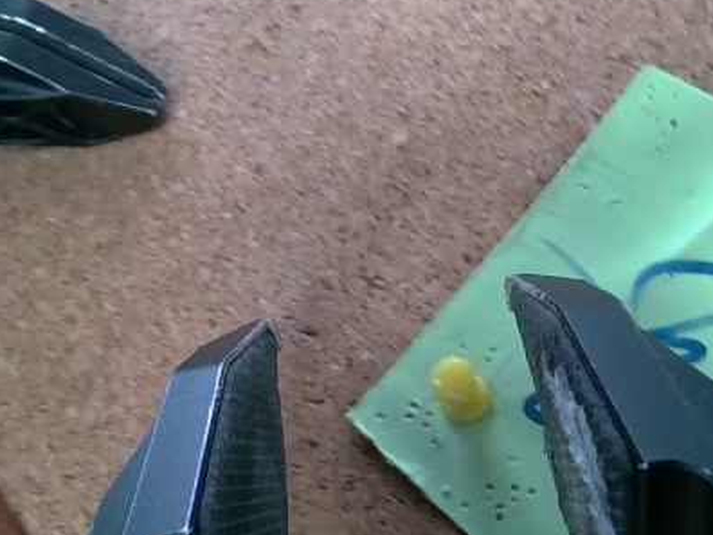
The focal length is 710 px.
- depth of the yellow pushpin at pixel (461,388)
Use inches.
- 4.3 inches
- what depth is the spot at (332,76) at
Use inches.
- 5.9 inches
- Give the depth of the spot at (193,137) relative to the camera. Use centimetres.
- 14.9 centimetres
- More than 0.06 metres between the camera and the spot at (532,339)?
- Yes
